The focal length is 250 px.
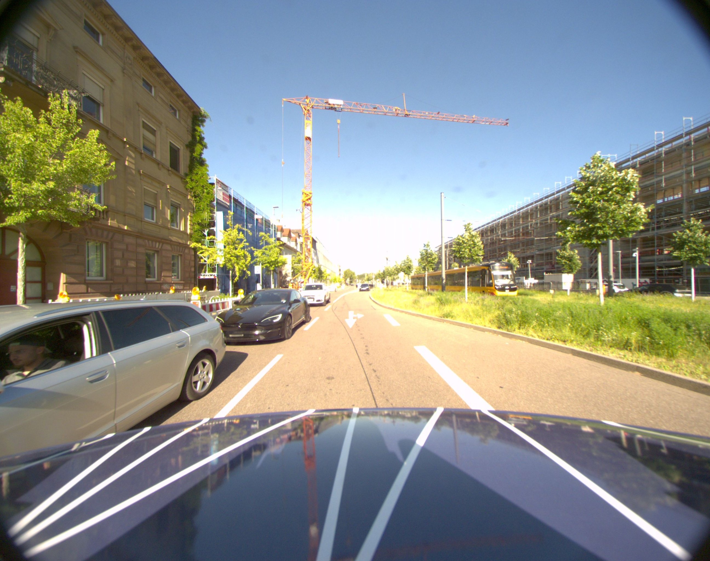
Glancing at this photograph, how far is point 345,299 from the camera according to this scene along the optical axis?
24.7 m

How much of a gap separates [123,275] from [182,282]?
15.3 feet

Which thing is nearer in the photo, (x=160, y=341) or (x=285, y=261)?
(x=160, y=341)

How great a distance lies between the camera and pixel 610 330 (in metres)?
5.71

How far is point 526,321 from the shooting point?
274 inches

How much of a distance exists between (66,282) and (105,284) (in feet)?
5.34

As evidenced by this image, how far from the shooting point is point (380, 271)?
77.4 meters

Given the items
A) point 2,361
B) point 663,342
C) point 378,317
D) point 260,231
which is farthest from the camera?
point 260,231

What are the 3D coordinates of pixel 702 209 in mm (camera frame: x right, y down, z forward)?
(41647, -8797, 30006)

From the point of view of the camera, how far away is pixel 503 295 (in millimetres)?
22479

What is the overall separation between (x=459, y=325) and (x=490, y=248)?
264ft

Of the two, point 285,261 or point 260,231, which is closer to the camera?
point 285,261

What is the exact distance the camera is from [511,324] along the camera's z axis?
6919 mm

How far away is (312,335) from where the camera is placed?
800 centimetres

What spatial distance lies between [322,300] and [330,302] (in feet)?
10.9

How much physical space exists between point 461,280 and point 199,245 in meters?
26.7

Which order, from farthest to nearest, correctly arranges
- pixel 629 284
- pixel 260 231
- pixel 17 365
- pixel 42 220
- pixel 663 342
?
pixel 629 284, pixel 260 231, pixel 42 220, pixel 663 342, pixel 17 365

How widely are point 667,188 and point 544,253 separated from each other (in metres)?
26.8

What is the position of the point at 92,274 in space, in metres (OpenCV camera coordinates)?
(-12.74, -0.41, 12.06)

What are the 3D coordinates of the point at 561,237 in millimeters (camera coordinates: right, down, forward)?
(6602, -1484, 8044)

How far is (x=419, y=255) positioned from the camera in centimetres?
2744

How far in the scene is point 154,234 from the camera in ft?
50.2
